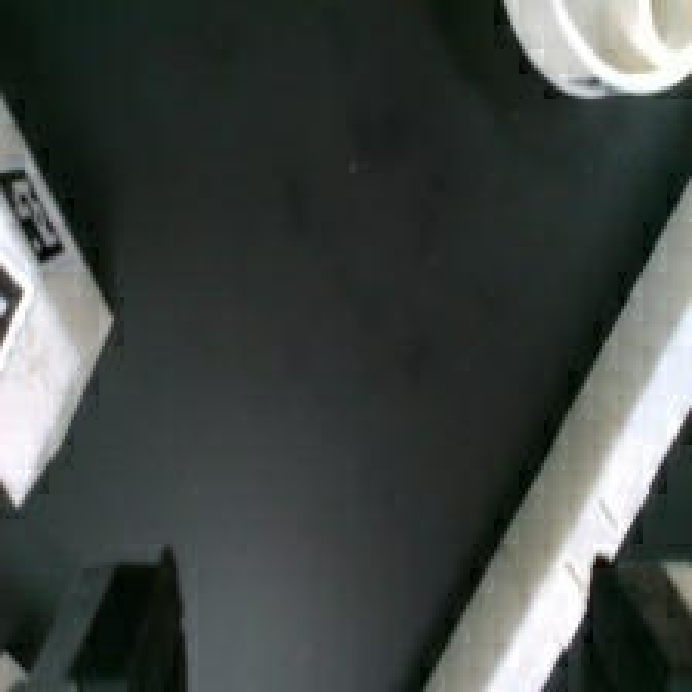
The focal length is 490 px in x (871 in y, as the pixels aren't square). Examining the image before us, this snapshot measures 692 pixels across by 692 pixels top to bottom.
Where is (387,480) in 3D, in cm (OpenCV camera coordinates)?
(1.6, 3.5, 21.6)

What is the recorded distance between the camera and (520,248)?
21.2cm

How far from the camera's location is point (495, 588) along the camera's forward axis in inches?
8.63

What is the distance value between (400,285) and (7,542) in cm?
16.9

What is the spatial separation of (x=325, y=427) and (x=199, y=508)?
0.056 metres

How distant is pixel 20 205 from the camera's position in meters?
0.157

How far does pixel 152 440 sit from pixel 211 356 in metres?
0.030

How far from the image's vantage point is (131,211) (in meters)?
0.186

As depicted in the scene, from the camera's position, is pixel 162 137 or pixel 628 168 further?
pixel 628 168

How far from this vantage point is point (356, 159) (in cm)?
19.7

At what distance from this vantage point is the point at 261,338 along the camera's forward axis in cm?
20.0

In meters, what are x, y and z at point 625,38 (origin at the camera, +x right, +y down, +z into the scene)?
(0.104, -0.064, 0.184)

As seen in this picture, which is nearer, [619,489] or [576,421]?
[619,489]

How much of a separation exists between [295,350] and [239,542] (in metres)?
0.053

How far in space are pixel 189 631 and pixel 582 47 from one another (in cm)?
20.3

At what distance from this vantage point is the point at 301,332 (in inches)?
7.96

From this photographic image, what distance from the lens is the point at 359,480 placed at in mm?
214

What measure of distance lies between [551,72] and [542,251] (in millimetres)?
42

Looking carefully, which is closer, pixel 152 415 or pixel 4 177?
pixel 4 177

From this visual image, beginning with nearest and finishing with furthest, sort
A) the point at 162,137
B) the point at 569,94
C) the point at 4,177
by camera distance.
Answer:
the point at 4,177 < the point at 162,137 < the point at 569,94

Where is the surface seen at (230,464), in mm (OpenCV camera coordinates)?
(-51, 29, 205)

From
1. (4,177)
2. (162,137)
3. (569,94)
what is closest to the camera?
(4,177)

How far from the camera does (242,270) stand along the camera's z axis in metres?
0.195
